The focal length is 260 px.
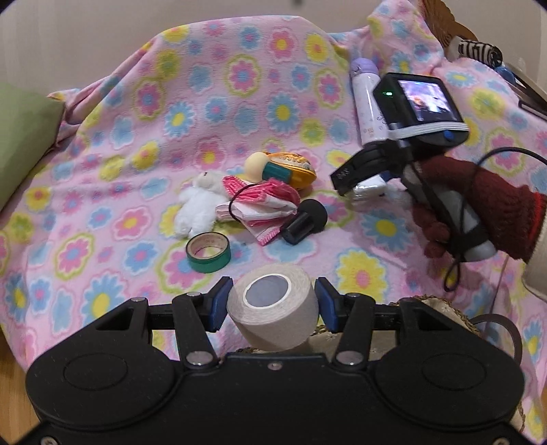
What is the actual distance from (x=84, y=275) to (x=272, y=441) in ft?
0.992

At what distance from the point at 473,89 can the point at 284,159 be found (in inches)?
13.95

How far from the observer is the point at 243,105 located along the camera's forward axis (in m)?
0.410

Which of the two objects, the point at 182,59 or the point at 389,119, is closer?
the point at 389,119

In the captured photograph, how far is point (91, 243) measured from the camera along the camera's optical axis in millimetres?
271

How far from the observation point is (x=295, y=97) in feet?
1.391

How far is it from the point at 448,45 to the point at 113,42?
814 millimetres

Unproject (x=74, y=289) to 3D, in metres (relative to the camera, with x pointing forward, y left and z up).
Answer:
(0.221, 0.235, -0.076)

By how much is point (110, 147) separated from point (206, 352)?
467 millimetres

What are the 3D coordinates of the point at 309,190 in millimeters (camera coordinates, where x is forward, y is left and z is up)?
(356, -47, 46)

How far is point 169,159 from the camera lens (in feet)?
1.306

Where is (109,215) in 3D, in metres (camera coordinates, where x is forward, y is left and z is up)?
(0.316, 0.246, 0.012)

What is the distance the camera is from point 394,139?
0.628 feet

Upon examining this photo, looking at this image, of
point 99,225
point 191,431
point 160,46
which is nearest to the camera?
point 191,431

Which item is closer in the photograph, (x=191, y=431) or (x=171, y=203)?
(x=191, y=431)

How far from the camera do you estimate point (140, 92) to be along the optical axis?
1.193 feet

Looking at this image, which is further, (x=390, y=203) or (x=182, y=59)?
(x=182, y=59)

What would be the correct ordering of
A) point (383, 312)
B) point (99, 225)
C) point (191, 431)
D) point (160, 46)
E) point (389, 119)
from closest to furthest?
point (191, 431)
point (383, 312)
point (389, 119)
point (99, 225)
point (160, 46)

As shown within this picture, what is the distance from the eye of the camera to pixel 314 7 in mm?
377

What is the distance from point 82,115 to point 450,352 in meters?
0.609

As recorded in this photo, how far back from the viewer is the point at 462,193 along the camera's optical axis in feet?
0.545

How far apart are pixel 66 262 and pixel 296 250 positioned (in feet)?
0.972

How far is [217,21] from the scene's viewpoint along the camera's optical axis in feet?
1.147
